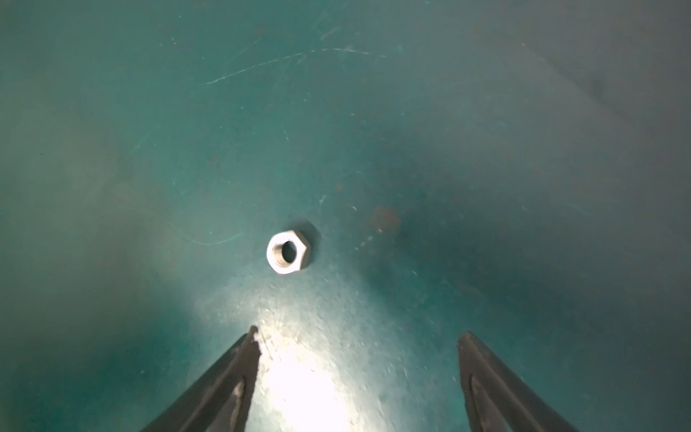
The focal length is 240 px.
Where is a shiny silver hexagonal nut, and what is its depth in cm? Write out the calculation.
Pixel: (279, 263)
Edge pixels: (266, 257), (310, 246)
Apparent size = sqrt((310 - 266)**2 + (257 - 246)**2) = 45 px
Actual size ~ 2.8 cm
Distance from the camera = focal length * actual size / apparent size = 240 * 2.8 / 45 = 14.9 cm
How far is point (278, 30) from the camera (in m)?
0.18
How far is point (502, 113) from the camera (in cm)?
15.1
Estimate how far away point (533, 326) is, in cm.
13.5
